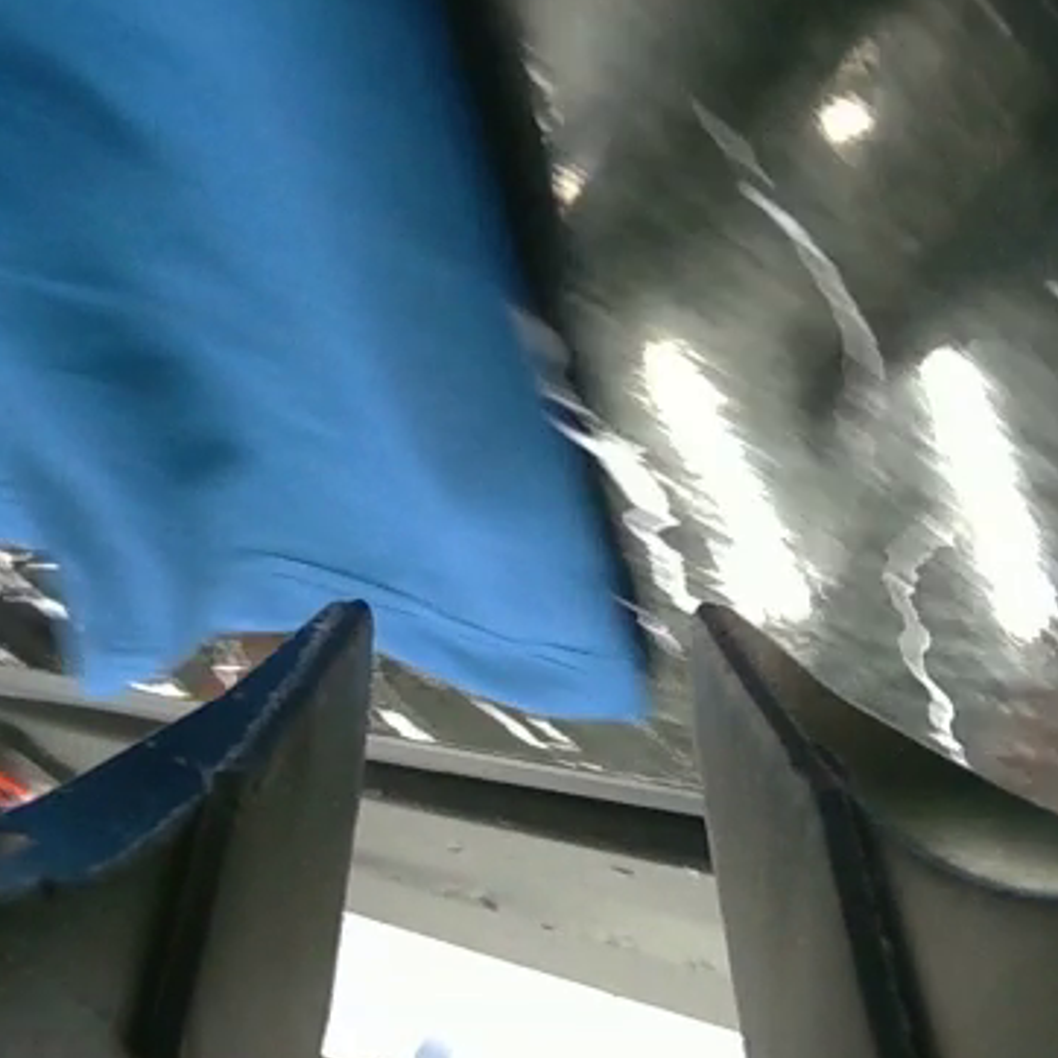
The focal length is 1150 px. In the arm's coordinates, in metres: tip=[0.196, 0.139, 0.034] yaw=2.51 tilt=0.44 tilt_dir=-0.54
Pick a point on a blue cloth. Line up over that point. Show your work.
Blue cloth: pixel (33, 124)
Where the gripper would land: (609, 476)
Gap right in the picture ≈ -0.079 m
Gap up in the picture ≈ 0.042 m
Picture right, in the arm's axes = (cos(yaw), sin(yaw)) = (cos(2.51), sin(2.51)) = (-0.807, 0.590)
Picture up, in the arm's axes = (-sin(yaw), cos(yaw)) = (-0.590, -0.807)
Move = gap right × picture right + gap up × picture up = -0.079 × (-0.807, 0.590) + 0.042 × (-0.590, -0.807) = (0.039, -0.081) m
New position = tip + move = (0.196, 0.139) + (0.039, -0.081) = (0.235, 0.058) m
Length of the move = √(0.039² + (-0.081)²) = 0.090 m
Lined up before moving (within 0.02 m)? 0.090 ≥ 0.02, so no
